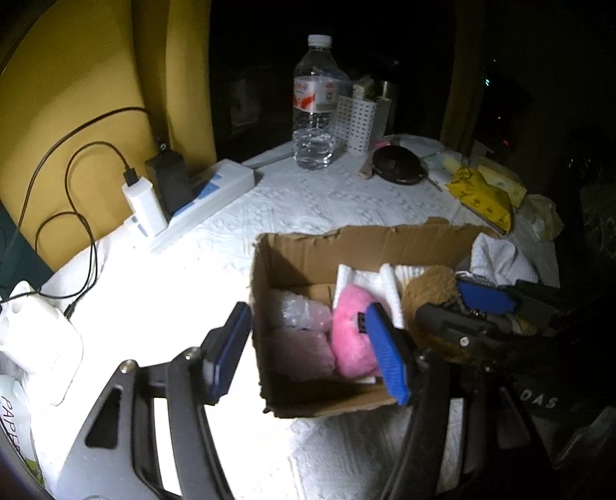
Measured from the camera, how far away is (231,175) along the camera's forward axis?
0.313 metres

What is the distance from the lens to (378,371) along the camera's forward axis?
0.491 feet

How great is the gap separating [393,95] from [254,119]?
31.7 centimetres

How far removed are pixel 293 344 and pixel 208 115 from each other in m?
0.297

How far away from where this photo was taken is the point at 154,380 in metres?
0.066

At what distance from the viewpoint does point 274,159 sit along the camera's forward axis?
390 millimetres

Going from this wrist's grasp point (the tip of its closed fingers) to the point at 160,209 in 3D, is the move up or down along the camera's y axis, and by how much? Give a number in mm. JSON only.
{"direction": "up", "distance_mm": 77}

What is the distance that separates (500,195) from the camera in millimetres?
301

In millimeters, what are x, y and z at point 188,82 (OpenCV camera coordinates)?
(-132, -187, 191)

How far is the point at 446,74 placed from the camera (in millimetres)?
519

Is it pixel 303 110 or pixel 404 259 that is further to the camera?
pixel 303 110

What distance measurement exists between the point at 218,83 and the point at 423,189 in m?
0.387

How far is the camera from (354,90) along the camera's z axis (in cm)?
34.3

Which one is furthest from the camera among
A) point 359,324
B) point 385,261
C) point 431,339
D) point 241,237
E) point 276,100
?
point 276,100

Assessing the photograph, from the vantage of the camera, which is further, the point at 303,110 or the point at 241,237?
the point at 303,110

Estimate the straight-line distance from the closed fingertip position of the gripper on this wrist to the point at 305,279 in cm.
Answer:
8.6

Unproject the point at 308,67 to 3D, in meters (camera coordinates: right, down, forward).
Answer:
(0.003, -0.250, 0.257)

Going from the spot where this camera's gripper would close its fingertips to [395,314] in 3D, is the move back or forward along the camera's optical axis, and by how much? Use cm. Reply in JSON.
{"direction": "forward", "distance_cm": 5.0}

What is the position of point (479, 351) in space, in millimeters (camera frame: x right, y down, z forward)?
(90, 53, 89)

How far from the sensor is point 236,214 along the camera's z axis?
29.3cm

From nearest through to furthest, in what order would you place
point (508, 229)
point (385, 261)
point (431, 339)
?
point (431, 339)
point (385, 261)
point (508, 229)

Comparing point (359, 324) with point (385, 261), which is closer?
point (359, 324)

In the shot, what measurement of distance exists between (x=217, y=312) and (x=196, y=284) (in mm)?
40

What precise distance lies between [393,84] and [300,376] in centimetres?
55.9

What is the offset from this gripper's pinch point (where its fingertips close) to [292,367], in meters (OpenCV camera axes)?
(-0.008, 0.039, 0.002)

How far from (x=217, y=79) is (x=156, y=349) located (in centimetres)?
37.2

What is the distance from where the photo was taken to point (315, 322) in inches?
6.48
